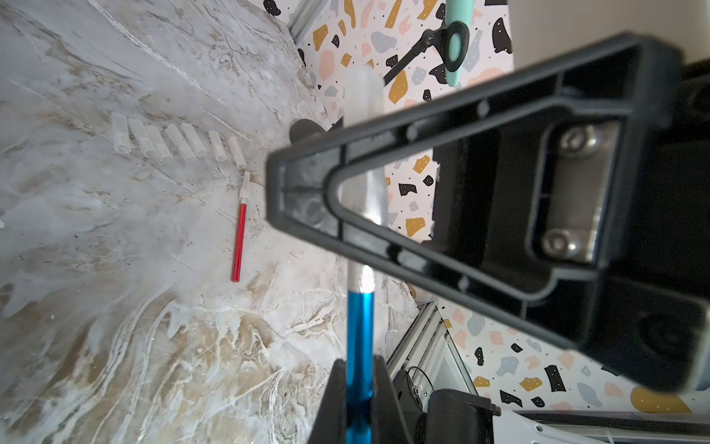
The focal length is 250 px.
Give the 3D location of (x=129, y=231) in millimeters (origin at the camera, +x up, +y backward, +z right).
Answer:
(-1, -226, -200)

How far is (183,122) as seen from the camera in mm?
303

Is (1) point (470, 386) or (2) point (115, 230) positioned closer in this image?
(2) point (115, 230)

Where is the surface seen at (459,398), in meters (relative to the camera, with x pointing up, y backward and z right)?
(-0.183, -0.291, 0.127)

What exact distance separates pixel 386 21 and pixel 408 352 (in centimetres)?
63.6

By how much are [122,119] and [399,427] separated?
34.6 centimetres

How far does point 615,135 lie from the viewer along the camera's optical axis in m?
0.05

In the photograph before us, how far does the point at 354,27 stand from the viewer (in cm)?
57.0

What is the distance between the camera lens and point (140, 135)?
0.26 meters

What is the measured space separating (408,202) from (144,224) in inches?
19.45

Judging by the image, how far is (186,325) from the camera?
0.23 meters

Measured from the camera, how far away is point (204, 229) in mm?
276

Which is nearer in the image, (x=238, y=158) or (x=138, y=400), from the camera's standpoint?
(x=138, y=400)

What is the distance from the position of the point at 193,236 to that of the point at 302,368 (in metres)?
0.19

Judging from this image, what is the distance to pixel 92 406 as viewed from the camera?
175 mm

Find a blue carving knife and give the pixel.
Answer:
(359,319)

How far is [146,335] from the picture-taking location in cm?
20.9

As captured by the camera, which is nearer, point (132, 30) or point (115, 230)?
point (115, 230)
